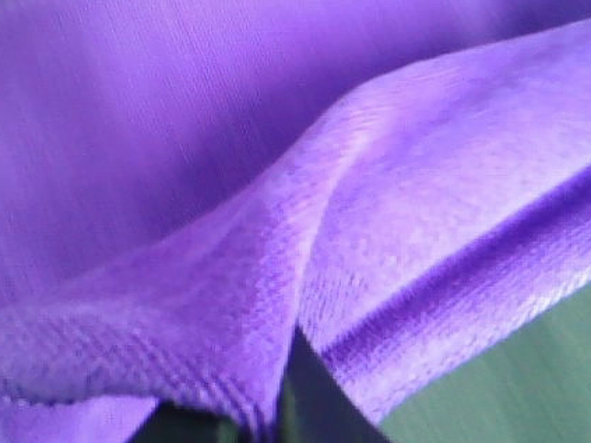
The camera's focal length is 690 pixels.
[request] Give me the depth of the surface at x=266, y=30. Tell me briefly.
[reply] Close to 20.6 cm.
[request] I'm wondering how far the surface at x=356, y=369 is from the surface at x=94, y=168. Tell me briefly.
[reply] Best guess: 8.8 cm.
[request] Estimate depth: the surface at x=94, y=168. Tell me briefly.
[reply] Maybe 18.8 cm.
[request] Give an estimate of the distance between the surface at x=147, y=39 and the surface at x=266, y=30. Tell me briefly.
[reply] That's roughly 3.7 cm.
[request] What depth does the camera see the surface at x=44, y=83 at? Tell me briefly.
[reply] Roughly 18.2 cm from the viewpoint.
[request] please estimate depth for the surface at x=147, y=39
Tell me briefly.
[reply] Roughly 19.3 cm from the viewpoint.
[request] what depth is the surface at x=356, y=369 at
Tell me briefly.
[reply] Around 17.5 cm.
